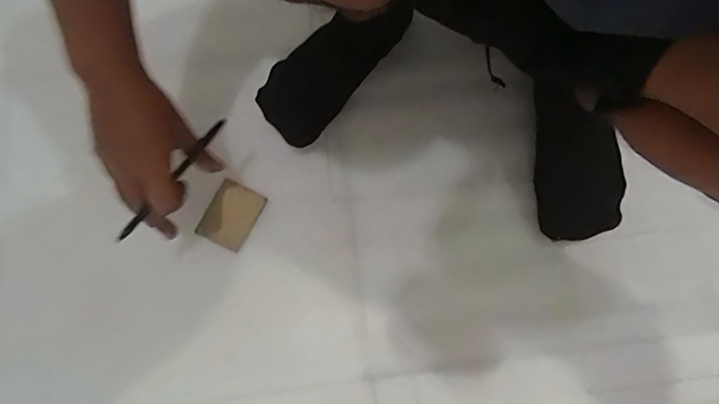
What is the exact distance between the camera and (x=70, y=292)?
53.1 centimetres

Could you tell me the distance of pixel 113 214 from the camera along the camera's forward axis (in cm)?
57.0

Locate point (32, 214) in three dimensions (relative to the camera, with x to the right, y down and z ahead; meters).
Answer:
(-0.383, 0.014, 0.529)

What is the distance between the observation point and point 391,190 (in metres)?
0.533

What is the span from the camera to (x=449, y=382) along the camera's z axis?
19.37 inches

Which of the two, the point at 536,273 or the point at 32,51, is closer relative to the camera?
the point at 536,273

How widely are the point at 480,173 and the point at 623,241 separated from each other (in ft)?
0.583

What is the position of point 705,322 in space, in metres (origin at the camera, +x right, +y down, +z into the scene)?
(0.388, 0.135, 0.507)

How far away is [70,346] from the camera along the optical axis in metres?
0.512

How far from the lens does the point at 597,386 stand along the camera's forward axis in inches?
19.22

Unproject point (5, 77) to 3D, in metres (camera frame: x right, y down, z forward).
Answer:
(-0.464, -0.163, 0.594)

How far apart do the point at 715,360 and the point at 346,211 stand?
440 mm

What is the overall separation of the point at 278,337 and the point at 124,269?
0.218 meters

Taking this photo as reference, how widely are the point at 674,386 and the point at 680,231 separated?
0.561 ft

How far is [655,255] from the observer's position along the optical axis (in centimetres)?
51.5

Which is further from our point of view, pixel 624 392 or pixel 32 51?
pixel 32 51

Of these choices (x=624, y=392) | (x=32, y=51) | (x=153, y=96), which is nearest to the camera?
(x=153, y=96)

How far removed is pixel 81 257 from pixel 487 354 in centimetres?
48.9

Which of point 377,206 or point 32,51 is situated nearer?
point 377,206

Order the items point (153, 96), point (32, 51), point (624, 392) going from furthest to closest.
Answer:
point (32, 51) → point (624, 392) → point (153, 96)

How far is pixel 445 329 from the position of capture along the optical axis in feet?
1.662

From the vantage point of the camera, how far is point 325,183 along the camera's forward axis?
0.528 metres

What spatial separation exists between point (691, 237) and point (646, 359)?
150 millimetres
